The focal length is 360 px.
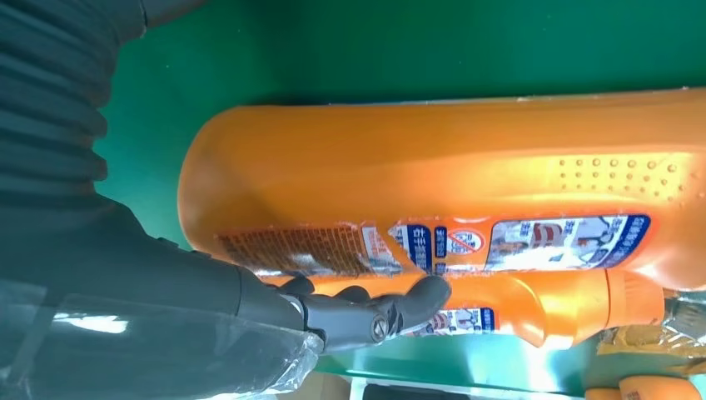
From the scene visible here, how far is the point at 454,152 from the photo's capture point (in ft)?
0.36

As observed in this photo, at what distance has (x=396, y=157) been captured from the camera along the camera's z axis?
0.11 m

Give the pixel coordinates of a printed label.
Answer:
(434,245)
